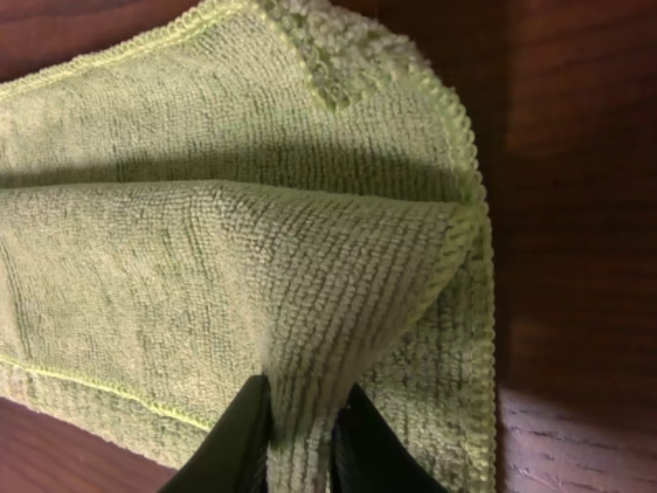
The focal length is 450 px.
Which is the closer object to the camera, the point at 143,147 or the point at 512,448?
the point at 512,448

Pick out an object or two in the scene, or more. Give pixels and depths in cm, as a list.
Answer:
- cloth (204,275): 11.5 cm

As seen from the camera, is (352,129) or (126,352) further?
(126,352)

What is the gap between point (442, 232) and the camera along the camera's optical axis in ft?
0.273

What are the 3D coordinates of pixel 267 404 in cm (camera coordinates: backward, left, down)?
(-8.2, 1.2, 3.0)

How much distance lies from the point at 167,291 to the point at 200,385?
29 mm

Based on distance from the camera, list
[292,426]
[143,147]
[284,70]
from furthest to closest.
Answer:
[143,147]
[284,70]
[292,426]

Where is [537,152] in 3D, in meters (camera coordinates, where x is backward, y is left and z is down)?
(-0.088, -0.040, -0.018)

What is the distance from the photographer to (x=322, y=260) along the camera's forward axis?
8.2 cm

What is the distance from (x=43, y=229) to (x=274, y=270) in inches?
3.95

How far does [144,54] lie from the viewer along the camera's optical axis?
11.4cm

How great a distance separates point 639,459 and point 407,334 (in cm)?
4.9

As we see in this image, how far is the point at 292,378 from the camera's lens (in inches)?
3.12

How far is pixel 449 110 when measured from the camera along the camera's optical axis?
0.085m

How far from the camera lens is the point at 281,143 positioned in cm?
10.7

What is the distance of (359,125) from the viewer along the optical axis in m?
0.096

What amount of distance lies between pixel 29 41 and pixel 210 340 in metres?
0.130

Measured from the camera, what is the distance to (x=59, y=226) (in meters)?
0.135
